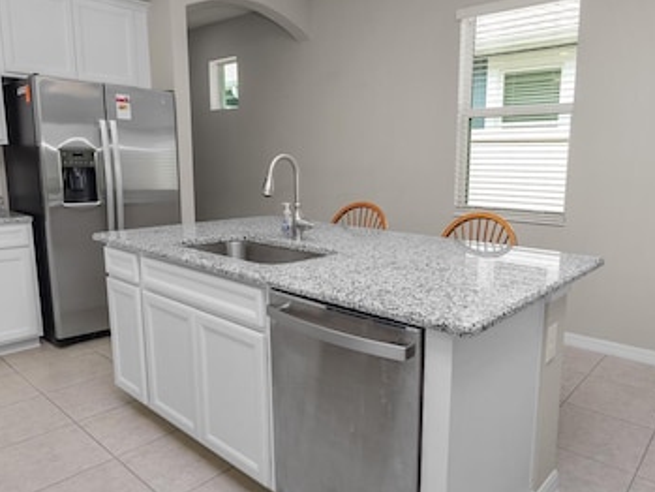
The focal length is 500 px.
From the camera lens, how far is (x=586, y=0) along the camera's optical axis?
287 centimetres

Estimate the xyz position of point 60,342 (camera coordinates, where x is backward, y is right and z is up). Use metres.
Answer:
(-3.42, -1.67, -0.62)

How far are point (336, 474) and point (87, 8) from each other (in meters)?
3.52

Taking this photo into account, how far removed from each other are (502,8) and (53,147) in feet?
9.66

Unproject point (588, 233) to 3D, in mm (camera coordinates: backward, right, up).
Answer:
(-3022, 1658, 79)

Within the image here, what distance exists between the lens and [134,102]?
11.5 feet

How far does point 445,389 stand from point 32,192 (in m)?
3.06

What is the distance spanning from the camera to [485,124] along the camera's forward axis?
3.48 m

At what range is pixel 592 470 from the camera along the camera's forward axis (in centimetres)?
191

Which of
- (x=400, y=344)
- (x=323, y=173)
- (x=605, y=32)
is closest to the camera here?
(x=400, y=344)

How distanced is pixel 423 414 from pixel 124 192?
9.43 feet

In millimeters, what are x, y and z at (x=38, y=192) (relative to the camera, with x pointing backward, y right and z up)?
(-3235, -1709, 323)

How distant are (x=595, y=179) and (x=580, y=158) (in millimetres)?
160

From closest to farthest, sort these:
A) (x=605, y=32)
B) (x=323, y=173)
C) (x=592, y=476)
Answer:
1. (x=592, y=476)
2. (x=605, y=32)
3. (x=323, y=173)

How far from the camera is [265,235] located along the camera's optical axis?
238cm

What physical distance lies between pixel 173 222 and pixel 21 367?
1293 millimetres

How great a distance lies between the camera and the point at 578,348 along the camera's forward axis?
315cm

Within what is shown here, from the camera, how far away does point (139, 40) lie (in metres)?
3.88

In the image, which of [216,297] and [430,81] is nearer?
[216,297]

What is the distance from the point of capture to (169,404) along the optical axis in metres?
2.17

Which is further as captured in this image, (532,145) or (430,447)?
(532,145)

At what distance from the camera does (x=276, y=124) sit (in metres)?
4.97

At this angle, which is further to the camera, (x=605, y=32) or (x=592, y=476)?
(x=605, y=32)
